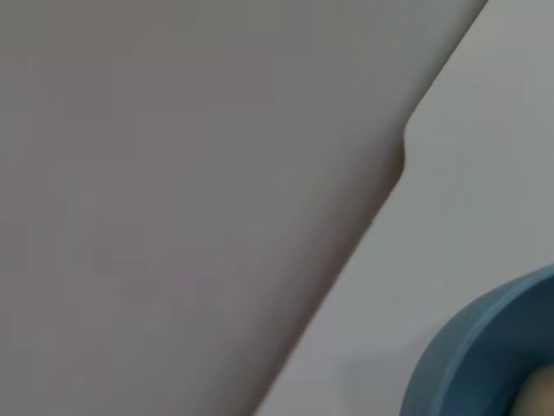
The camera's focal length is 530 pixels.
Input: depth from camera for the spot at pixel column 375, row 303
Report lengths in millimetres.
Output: 381 mm.
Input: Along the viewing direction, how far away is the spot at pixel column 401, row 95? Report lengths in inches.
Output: 18.1 in.
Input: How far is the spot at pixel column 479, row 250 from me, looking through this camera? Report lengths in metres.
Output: 0.370 m.
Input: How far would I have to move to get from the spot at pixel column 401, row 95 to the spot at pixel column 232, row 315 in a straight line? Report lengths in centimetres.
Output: 23.8 cm.
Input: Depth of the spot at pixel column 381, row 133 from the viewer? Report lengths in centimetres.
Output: 45.0 cm.
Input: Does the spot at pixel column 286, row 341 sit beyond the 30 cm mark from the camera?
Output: Yes.
